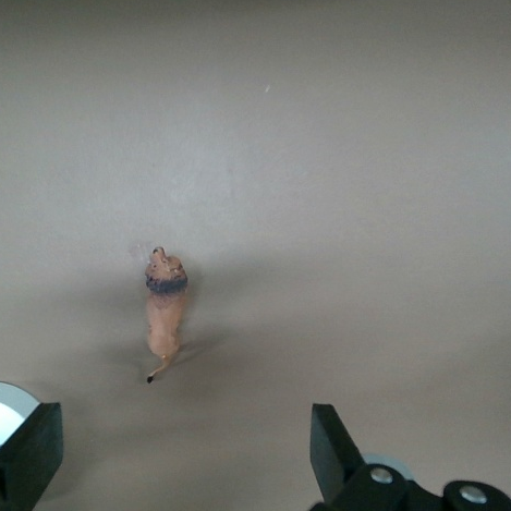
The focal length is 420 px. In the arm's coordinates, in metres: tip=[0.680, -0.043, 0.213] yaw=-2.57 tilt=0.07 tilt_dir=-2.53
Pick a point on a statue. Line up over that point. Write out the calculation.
Statue: pixel (165, 313)
Where the gripper would land: (187, 301)
Gap right in the picture ~ -0.018 m
Gap up in the picture ~ 0.001 m
Picture right, in the arm's axes = (cos(yaw), sin(yaw)) = (cos(-2.57), sin(-2.57)) = (-0.841, -0.541)
Picture up, in the arm's axes = (-sin(yaw), cos(yaw)) = (0.541, -0.841)
Move = gap right * picture right + gap up * picture up = -0.018 * (-0.841, -0.541) + 0.001 * (0.541, -0.841) = (0.016, 0.009) m
Goal = tip + move = (0.680, -0.043) + (0.016, 0.009) = (0.696, -0.034) m
Distance to move = sqrt(0.016**2 + 0.009**2) = 0.018 m
Lined up to begin with (within 0.02 m)? 0.018 < 0.02, so yes
